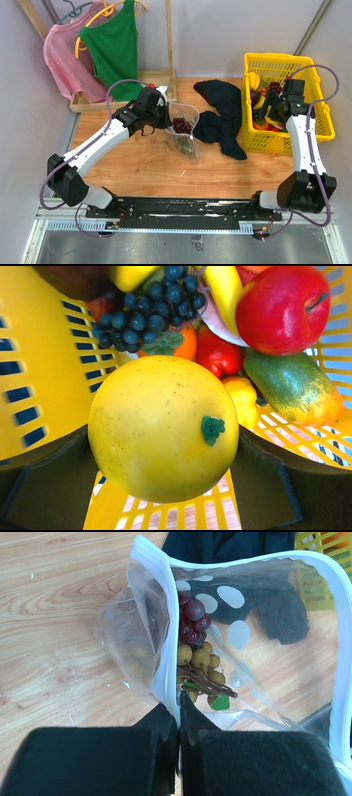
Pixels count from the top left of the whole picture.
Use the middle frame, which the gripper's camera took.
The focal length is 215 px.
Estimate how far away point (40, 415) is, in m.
0.157
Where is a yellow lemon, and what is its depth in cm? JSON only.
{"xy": [163, 425], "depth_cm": 9.1}
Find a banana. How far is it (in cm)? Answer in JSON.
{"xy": [223, 288], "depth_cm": 22.1}
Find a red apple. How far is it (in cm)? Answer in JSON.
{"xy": [283, 306], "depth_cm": 17.1}
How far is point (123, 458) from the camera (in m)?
0.093
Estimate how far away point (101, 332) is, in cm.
25.4
